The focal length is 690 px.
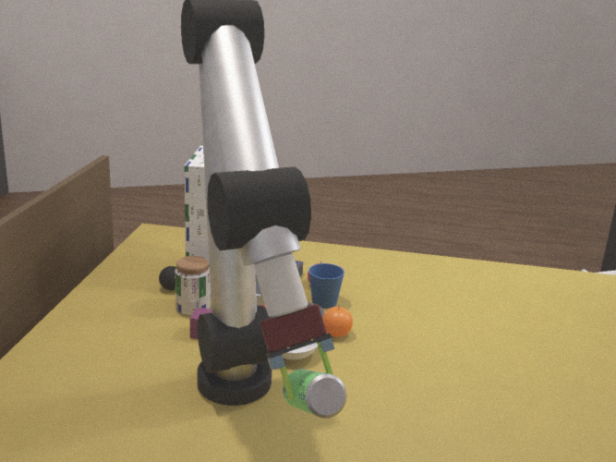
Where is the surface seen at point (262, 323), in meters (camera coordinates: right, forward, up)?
(-0.059, 0.901, -0.121)

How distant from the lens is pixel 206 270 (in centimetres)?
148.2

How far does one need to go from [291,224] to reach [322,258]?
922mm

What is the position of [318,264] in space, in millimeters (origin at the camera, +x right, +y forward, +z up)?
(23, 1592, -78)

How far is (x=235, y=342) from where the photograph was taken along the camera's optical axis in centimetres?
119.2

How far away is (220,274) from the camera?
118.3cm

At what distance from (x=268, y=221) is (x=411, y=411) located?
0.54 meters

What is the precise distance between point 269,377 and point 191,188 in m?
0.47

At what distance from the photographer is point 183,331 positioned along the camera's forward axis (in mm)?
1446

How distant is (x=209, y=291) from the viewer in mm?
1509

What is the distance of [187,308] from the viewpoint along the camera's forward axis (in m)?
1.49

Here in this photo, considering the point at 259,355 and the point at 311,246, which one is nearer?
the point at 259,355

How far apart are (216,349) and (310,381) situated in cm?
36.6

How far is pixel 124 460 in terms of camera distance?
3.561 feet

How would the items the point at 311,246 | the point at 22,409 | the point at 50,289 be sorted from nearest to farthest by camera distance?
the point at 22,409, the point at 50,289, the point at 311,246

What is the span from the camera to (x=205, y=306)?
4.945 ft

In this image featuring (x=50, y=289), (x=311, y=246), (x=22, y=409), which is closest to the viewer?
(x=22, y=409)

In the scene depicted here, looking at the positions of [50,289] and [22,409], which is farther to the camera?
[50,289]

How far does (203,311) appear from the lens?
143.1 centimetres

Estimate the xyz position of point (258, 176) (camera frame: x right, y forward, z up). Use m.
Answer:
(-0.065, 0.896, 0.071)

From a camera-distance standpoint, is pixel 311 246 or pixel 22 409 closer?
pixel 22 409

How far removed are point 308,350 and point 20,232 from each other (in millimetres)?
695

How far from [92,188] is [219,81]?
949 millimetres
